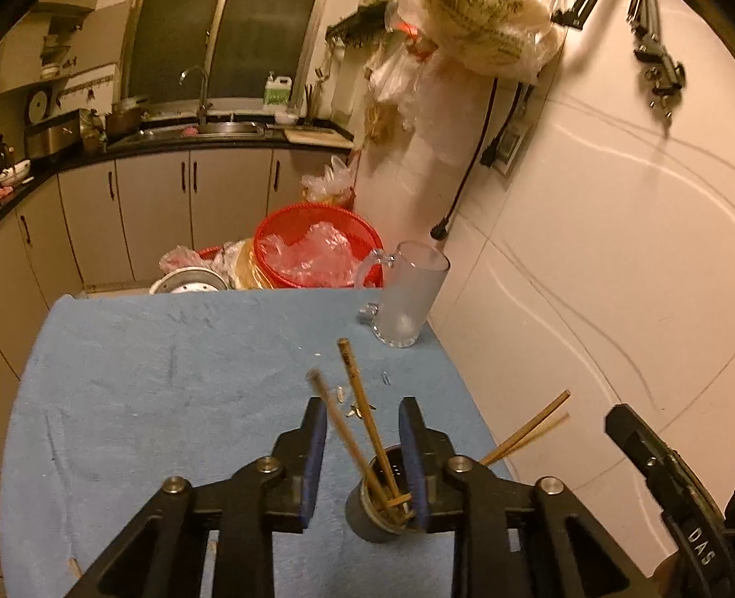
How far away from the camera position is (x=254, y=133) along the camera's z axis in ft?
3.863

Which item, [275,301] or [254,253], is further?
[254,253]

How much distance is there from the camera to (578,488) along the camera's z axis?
0.318 metres

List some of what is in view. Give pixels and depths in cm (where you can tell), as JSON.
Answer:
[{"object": "white wall", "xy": [611, 283], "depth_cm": 31.7}, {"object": "red basket", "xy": [318, 254], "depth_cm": 69.9}, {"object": "blue cloth", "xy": [159, 385], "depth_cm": 31.5}, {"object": "frosted glass mug", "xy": [410, 299]}, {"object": "small dark metal cup", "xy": [378, 515], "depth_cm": 19.7}]

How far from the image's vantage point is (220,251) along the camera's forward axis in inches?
31.35

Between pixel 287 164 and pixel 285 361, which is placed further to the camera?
pixel 287 164

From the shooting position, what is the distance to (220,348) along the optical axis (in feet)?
1.272

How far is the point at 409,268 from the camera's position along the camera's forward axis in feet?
1.332

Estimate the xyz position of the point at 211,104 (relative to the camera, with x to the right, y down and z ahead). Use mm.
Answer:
(-810, -1064, 1251)

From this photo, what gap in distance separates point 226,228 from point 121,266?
63.3cm

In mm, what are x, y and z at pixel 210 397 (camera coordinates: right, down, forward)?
(-192, 117, 327)

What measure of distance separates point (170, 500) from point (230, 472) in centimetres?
26.6

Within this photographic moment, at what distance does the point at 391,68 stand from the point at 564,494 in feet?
3.088

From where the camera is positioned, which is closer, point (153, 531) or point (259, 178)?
point (153, 531)

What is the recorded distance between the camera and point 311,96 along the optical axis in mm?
1449

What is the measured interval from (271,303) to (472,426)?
1.197 ft

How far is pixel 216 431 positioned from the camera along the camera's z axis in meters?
0.297

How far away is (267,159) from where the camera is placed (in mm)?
1176
